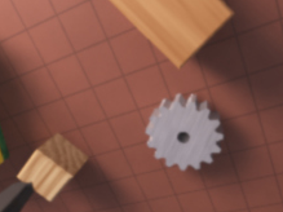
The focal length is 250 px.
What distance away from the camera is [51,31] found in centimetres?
17.3

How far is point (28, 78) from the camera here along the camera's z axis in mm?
191

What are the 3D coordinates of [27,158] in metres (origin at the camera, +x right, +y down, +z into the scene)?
(-0.094, 0.044, 0.219)

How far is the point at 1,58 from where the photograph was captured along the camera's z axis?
7.50 inches

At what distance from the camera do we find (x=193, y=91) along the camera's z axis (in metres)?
0.161

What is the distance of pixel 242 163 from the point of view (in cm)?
17.0

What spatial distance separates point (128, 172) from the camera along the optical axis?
0.650ft

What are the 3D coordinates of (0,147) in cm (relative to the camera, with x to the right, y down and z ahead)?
(-11.2, 3.4, 21.4)

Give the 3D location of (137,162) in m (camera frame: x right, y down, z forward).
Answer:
(-0.002, 0.043, 0.192)

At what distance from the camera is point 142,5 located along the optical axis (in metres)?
0.116

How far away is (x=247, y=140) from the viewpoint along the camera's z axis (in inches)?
6.41

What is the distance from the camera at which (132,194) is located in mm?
205
